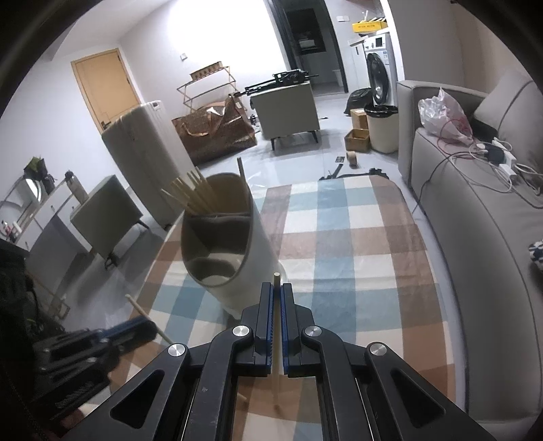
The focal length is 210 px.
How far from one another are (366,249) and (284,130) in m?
1.37

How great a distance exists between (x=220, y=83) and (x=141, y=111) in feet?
5.73

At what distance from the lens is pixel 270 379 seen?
0.23 meters

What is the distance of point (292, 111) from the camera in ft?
4.25

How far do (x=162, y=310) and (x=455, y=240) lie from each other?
0.76 meters

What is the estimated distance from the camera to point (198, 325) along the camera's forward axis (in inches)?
12.14

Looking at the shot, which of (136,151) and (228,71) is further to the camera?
(228,71)

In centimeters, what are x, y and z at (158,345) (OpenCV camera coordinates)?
(-21.3, 19.7, 29.3)

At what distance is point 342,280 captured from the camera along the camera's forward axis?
11.86 inches

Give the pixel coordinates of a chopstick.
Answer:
(277, 282)

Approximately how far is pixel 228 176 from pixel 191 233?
96mm

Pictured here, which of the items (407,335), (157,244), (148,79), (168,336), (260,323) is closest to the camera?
(260,323)

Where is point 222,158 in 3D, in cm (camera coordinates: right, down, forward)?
(-49.9, -70.2, 176.5)

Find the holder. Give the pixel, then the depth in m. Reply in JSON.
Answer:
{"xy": [221, 237], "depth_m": 0.261}

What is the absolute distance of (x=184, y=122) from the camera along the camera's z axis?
1.54 m

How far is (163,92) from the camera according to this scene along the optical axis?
81.47 inches

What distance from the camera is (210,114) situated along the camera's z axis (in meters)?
1.52

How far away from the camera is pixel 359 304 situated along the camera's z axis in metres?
0.27

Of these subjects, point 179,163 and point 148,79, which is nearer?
point 179,163
